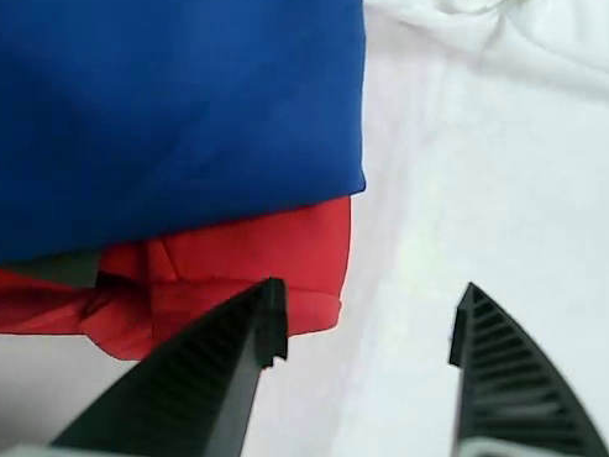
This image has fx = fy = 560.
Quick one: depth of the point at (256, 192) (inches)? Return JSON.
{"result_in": 5.8}
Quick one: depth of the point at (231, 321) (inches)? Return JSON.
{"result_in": 4.6}
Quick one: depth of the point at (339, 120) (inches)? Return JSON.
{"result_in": 5.8}
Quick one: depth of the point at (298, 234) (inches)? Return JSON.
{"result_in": 6.2}
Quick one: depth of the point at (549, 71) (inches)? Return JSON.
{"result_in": 8.0}
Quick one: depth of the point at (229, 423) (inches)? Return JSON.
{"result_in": 3.9}
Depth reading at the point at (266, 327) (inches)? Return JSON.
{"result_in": 4.8}
